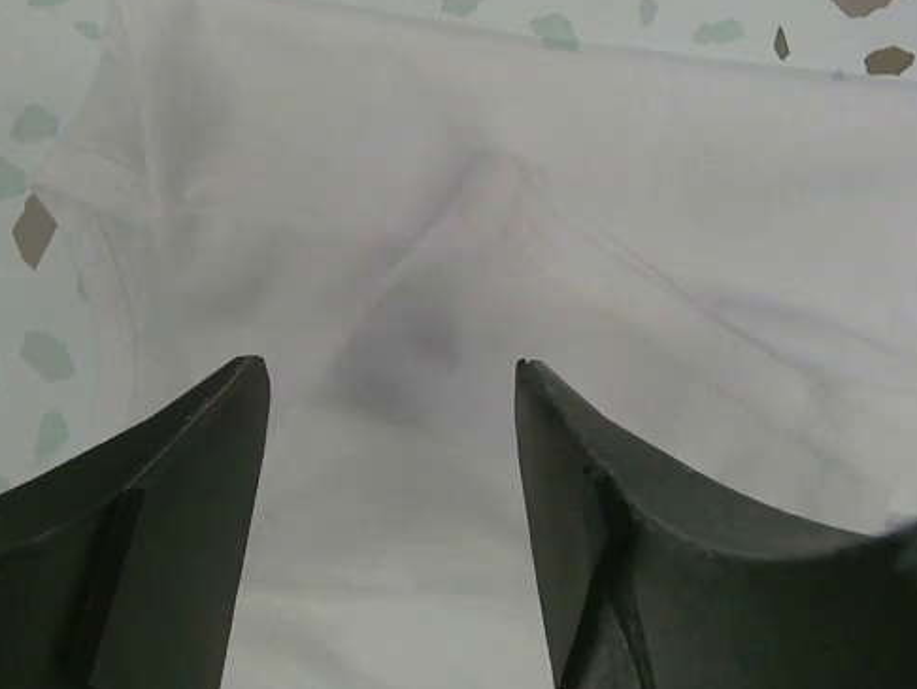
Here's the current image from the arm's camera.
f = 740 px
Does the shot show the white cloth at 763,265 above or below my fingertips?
above

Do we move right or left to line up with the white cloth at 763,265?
right

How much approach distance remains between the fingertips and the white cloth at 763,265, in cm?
approx. 6.1 centimetres

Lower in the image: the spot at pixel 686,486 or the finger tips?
the spot at pixel 686,486

